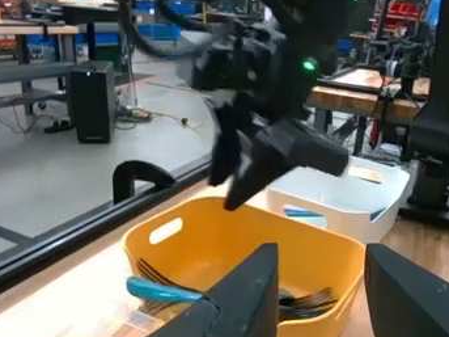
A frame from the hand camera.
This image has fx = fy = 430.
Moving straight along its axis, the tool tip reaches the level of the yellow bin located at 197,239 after 12.8 inches.
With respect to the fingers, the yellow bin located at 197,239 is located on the left.
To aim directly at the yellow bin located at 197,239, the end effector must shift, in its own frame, down.
